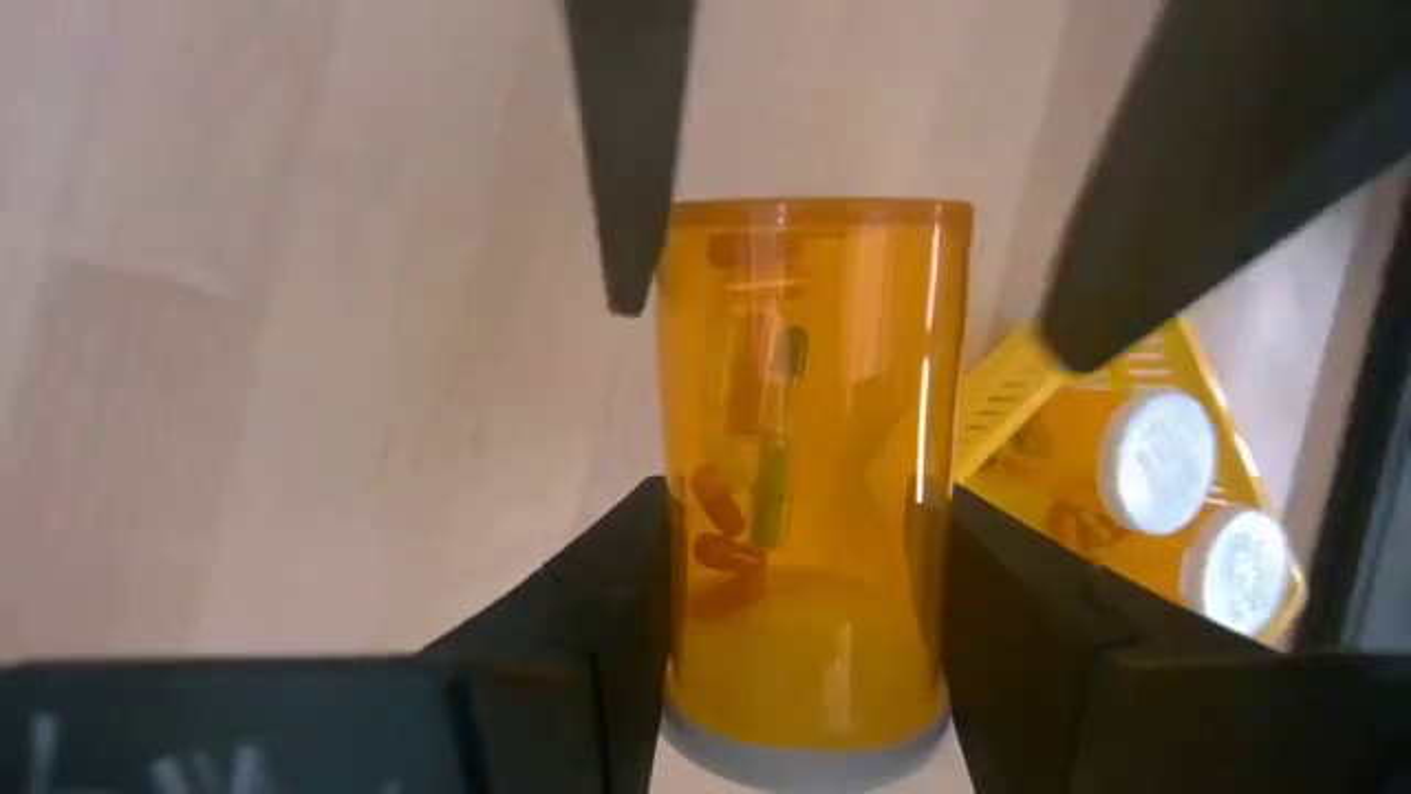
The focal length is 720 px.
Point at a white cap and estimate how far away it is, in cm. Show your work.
Location: (1158, 440)
Edge pixels: (1157, 391), (1157, 534)
Size in pixels = 534 - 391 = 143 px
Real size ≈ 4.4 cm
Distance from the camera = focal length * real size / size in pixels = 720 * 4.4 / 143 = 22.2 cm
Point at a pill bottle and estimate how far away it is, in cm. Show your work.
Location: (810, 285)
Edge pixels: (673, 494), (949, 494)
Size in pixels = 949 - 673 = 276 px
Real size ≈ 3.4 cm
Distance from the camera = focal length * real size / size in pixels = 720 * 3.4 / 276 = 8.9 cm
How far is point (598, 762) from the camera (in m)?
0.069
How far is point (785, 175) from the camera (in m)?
0.230
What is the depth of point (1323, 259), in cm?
32.8
